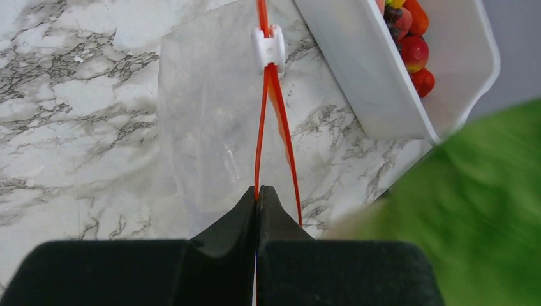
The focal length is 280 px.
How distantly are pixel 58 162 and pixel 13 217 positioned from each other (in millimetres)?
65

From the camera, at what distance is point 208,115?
38.3 cm

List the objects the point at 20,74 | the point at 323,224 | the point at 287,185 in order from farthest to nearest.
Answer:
1. the point at 323,224
2. the point at 287,185
3. the point at 20,74

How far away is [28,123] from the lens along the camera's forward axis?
0.285 meters

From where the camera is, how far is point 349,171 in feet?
1.713

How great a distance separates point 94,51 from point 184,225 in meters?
0.235

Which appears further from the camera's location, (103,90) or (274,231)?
(103,90)

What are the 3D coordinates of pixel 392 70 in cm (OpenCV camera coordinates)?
(17.1, -12.3, 39.4)

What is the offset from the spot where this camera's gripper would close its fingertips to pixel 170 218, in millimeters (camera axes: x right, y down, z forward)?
(-124, 62, 204)

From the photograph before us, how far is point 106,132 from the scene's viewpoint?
0.321 metres

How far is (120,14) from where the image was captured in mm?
334

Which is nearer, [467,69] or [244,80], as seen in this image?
[244,80]

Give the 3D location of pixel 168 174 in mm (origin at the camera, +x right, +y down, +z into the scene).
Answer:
(-134, 24, 354)

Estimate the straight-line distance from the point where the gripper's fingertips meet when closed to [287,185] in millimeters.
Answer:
298

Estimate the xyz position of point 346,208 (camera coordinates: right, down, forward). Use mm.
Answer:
(137, 97, 513)

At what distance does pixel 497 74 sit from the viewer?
544 mm

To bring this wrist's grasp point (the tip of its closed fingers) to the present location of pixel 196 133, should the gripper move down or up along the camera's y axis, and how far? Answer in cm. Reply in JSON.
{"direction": "up", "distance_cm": 5.0}

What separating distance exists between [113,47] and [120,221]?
0.208m

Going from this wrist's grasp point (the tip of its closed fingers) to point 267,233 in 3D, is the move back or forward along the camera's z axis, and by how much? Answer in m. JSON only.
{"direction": "back", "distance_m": 0.067}

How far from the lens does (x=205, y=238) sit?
0.078m

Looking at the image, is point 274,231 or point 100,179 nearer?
point 274,231

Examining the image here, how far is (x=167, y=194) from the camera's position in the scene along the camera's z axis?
0.352 metres

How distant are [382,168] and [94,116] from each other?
50.8 centimetres

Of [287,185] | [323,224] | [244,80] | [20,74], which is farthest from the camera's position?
[323,224]

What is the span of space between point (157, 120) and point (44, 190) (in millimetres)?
140

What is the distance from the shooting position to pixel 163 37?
35.9cm

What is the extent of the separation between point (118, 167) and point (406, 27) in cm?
54.7
